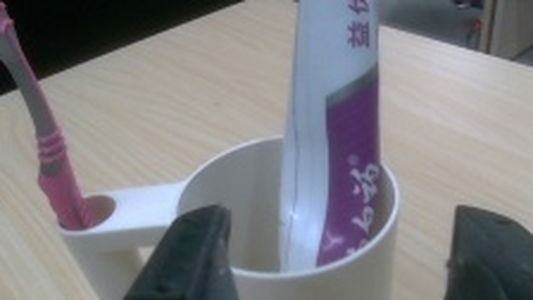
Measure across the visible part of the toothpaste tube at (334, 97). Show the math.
True span ≈ 3.0 cm
Edge pixels: (291, 96), (377, 99)
Span in the image = √((377 - 291)² + (99 - 96)²) = 86 px
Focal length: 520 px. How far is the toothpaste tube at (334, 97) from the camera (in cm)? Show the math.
Distance from the camera = focal length · true span / span in the image = 520 · 3.0 / 86 = 18.1 cm
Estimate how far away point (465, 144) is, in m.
0.35
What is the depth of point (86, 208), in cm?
17.5
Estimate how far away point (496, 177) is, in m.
0.32
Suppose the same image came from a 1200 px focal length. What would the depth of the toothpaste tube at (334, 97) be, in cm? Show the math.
Distance from the camera = focal length · true span / span in the image = 1200 · 3.0 / 86 = 41.9 cm
